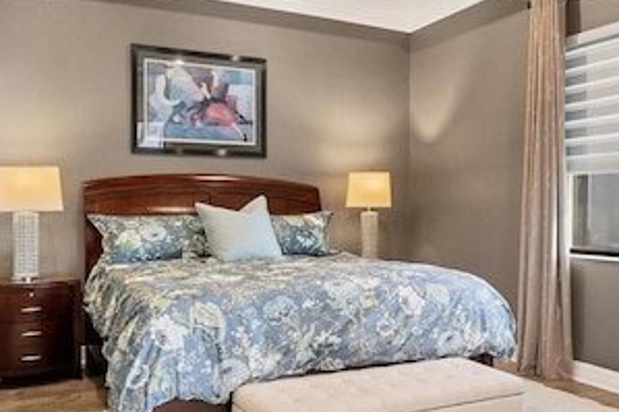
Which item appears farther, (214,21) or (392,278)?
(214,21)

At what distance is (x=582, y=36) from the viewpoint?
3.99 m

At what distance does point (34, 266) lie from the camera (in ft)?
12.9

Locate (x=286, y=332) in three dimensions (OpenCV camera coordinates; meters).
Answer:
(-0.10, 0.55, 2.69)

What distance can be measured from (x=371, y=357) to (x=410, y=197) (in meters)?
2.97

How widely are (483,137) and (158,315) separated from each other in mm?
3210

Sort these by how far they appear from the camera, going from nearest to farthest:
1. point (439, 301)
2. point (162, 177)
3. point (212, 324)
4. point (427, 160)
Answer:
point (212, 324), point (439, 301), point (162, 177), point (427, 160)

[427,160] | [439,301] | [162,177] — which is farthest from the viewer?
[427,160]

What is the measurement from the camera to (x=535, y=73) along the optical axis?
4170 millimetres

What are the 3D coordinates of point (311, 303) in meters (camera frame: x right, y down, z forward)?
(0.01, 0.44, 2.76)

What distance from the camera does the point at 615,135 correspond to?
12.6 feet

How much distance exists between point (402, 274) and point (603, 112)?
73.8 inches

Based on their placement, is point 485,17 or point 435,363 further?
point 485,17

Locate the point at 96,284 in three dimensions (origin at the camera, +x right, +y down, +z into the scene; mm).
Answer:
(-1319, 484, 3750)

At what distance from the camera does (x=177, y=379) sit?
8.14 ft

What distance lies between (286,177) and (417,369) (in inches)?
106

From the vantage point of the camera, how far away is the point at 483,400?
2577 millimetres

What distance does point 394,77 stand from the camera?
222 inches

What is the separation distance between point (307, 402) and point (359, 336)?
569mm

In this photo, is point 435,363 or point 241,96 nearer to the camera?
point 435,363

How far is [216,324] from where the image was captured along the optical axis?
8.44 ft

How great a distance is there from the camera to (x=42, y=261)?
425cm

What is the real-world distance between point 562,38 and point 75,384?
3.86 meters
